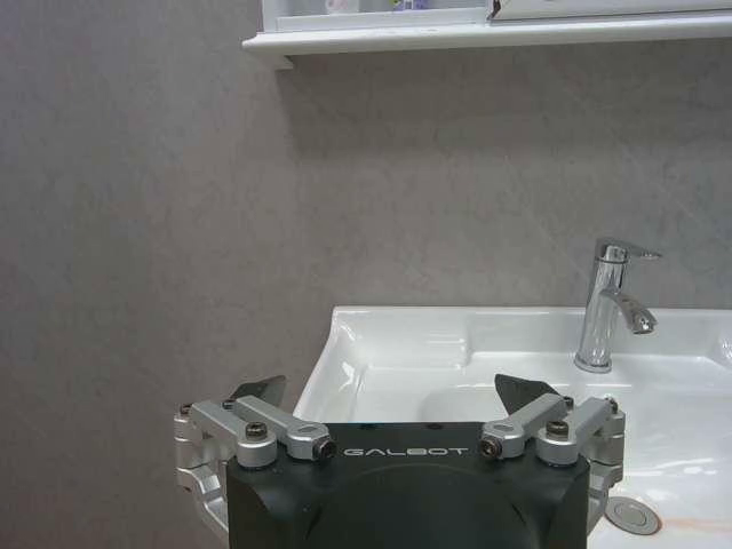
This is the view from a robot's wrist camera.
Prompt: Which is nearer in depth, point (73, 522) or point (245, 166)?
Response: point (245, 166)

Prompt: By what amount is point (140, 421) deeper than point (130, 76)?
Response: approximately 17.2 centimetres

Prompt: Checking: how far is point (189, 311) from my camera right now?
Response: approximately 77.2 centimetres

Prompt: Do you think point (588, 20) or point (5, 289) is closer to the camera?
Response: point (588, 20)

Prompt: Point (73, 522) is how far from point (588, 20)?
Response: approximately 124.7 centimetres

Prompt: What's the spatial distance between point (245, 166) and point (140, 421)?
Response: approximately 52.6 centimetres

